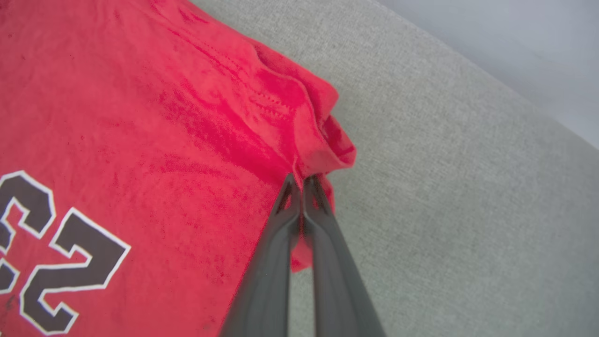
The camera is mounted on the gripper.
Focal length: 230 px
Q1. Can you tell how far pixel <244, 215> is from the camera? In mm, please.
A1. 145 mm

Q2. Pixel <244, 215> to pixel <165, 205>, how far? In mm, please.
A2. 50 mm

Q3. Need the closer of pixel <327, 229> and pixel <493, 308> to the camera.
A3. pixel <327, 229>

Q4. Checking: how far is pixel <165, 205> from my camera right now? In mm, please.
A4. 142 mm

